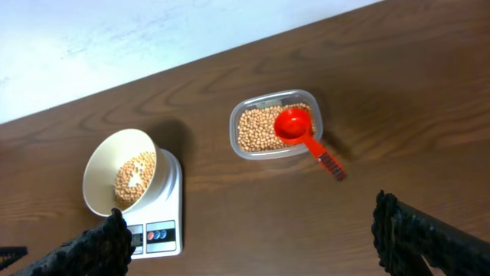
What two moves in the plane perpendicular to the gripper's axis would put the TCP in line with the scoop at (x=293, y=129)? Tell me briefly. Shift 8.9cm to the right and 10.1cm down.
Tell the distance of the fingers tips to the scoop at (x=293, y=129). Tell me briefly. Distance is 36.5cm.
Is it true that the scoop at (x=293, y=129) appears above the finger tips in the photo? Yes.
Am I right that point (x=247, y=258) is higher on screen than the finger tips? No.
